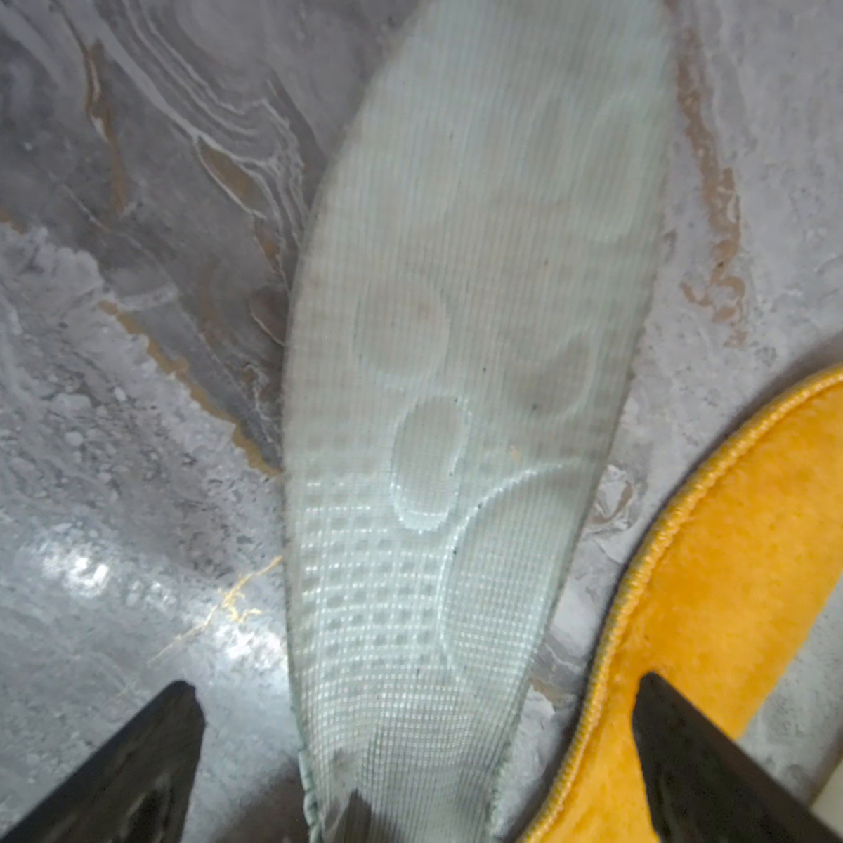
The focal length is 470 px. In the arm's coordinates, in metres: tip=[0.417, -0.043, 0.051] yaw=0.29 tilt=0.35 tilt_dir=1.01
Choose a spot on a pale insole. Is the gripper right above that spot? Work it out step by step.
Pale insole: pixel (456, 408)
Going straight down, the gripper lands at: (388, 608)
Error right in the picture ≈ 0.019 m
Error up in the picture ≈ 0.049 m
Picture right, in the arm's axes = (cos(yaw), sin(yaw)) = (cos(0.29), sin(0.29)) = (0.958, 0.286)
Picture up, in the arm's axes = (-sin(yaw), cos(yaw)) = (-0.286, 0.958)
Move = error right × picture right + error up × picture up = 0.019 × (0.958, 0.286) + 0.049 × (-0.286, 0.958) = (0.004, 0.052) m
Goal = tip + move = (0.417, -0.043) + (0.004, 0.052) = (0.421, 0.009) m
Distance to move = √(0.004² + 0.052²) = 0.052 m
Lined up (within 0.02 m)? 0.052 ≥ 0.02, so no
